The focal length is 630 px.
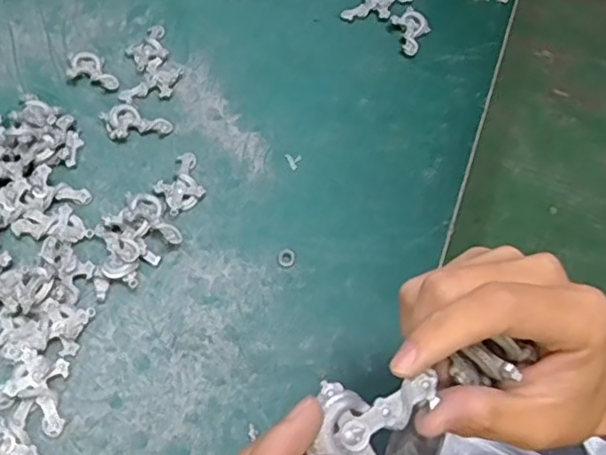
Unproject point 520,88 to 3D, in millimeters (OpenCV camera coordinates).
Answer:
(517, -333, 1492)

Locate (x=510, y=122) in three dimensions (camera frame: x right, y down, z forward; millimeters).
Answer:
(466, -237, 1416)

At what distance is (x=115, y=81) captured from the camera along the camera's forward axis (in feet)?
1.536

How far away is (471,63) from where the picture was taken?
50.1cm

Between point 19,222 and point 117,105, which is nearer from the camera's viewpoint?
point 19,222

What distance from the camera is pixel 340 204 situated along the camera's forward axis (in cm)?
42.8

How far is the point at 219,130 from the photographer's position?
18.01 inches

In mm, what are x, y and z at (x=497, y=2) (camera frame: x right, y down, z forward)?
(170, -197, 541)

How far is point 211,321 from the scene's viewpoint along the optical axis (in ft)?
1.264

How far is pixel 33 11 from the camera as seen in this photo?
0.511 metres

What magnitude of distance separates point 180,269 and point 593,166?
1.219 m

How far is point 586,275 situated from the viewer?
1257 millimetres

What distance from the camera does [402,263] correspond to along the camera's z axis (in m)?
0.409

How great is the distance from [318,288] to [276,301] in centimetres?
2.7

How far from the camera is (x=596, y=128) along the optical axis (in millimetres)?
1459

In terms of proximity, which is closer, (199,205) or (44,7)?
(199,205)

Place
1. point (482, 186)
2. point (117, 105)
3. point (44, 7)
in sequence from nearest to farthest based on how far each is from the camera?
point (117, 105) < point (44, 7) < point (482, 186)

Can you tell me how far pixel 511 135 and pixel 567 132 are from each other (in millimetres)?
148

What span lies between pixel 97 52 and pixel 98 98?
0.169 ft

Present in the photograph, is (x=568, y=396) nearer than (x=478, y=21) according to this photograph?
Yes

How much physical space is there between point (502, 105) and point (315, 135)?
1106mm

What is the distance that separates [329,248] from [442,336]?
21.3cm

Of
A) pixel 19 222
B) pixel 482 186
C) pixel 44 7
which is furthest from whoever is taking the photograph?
pixel 482 186
